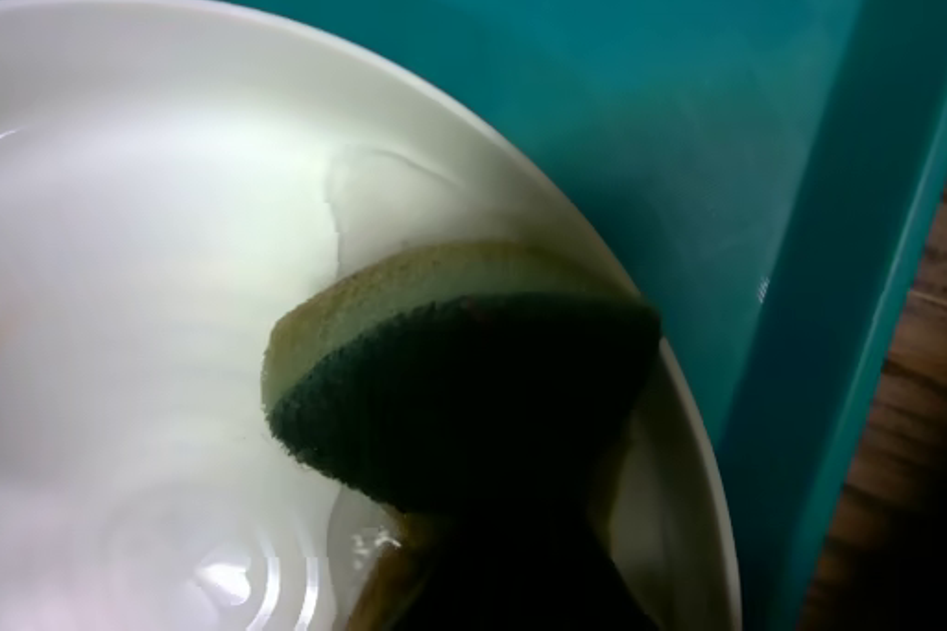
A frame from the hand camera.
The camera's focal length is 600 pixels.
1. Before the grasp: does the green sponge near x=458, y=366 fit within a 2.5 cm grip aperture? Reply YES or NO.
NO
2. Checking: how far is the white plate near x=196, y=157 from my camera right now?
4.0 in
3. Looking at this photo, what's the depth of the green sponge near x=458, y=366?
3.4 in
